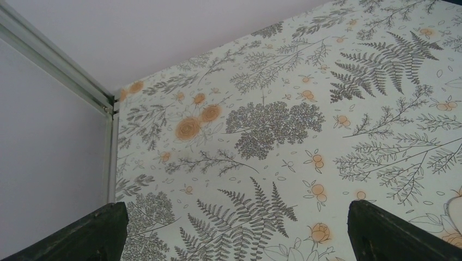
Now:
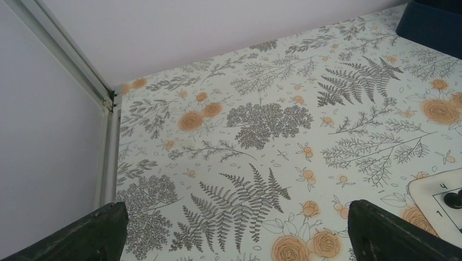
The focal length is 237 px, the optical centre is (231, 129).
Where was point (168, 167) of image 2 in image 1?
[164, 182]
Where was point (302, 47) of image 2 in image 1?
[312, 28]
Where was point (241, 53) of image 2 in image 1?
[242, 41]
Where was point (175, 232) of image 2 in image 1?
[172, 258]
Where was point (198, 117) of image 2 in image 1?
[195, 123]
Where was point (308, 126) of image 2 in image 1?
[319, 129]
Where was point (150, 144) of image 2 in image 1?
[147, 156]
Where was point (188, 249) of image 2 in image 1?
out of view
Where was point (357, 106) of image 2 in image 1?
[379, 99]
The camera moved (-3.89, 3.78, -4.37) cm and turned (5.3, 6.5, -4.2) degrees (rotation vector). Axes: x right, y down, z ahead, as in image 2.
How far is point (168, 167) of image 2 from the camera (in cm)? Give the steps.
Match in image 1: (164, 182)
Lens distortion: small
Corrected for the turn = (164, 182) rotated by (-5.3, -6.5, 4.2) degrees = (127, 202)
Disparity in x = 127 - 168 = -41 px
Pixels from centre = 127 - 231 = -104 px
Depth = (focal length * move right - pixels from centre * move ahead) / disparity = (237 * (-3.89) - (-104) * (-4.37)) / (-41) = (-921.93 - 454.48) / (-41) = -1376.41 / (-41) = 33.6 cm
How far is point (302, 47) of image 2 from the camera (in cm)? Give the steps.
Match in image 1: (312, 28)
Lens distortion: small
Corrected for the turn = (312, 28) rotated by (-5.3, -6.5, 4.2) degrees = (287, 61)
Disparity in x = 287 - 302 = -15 px
Pixels from centre = 287 - 231 = 56 px
Depth = (focal length * move right - pixels from centre * move ahead) / disparity = (237 * (-3.89) - 56 * (-4.37)) / (-15) = (-921.93 - (-244.72)) / (-15) = -677.21 / (-15) = 45.1 cm
